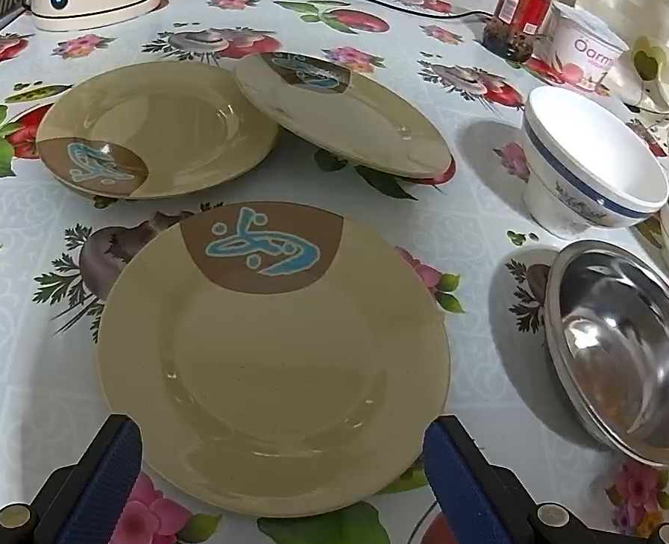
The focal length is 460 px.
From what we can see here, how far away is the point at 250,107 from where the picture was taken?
27.7 centimetres

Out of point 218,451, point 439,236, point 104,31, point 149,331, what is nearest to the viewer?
point 218,451

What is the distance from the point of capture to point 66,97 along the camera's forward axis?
249 mm

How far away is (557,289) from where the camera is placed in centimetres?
20.3

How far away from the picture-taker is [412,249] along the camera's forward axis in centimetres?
24.9

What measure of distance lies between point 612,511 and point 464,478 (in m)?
0.162

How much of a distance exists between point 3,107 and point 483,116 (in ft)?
1.272

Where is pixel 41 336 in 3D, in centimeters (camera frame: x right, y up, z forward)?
(-12.9, -2.7, 17.3)

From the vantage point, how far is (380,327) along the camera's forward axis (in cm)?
20.7

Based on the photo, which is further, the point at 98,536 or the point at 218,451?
the point at 218,451

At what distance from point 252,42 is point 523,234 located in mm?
278

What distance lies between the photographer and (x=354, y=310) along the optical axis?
0.695 feet

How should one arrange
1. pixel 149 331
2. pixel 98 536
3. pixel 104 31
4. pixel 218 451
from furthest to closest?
pixel 104 31, pixel 149 331, pixel 218 451, pixel 98 536

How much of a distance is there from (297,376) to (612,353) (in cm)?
18.9

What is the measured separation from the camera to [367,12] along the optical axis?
1.591ft

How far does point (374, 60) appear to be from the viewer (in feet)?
1.275

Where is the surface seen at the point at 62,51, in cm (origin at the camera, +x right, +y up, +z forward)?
(-23.3, 20.2, 32.1)

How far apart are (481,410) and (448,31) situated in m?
0.477

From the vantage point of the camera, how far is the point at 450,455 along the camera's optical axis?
98 mm

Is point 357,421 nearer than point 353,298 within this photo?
Yes

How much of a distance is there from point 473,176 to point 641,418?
192mm

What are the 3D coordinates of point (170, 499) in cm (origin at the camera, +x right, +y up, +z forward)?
(-5.9, -8.4, 14.7)

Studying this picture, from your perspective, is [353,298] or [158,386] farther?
[353,298]
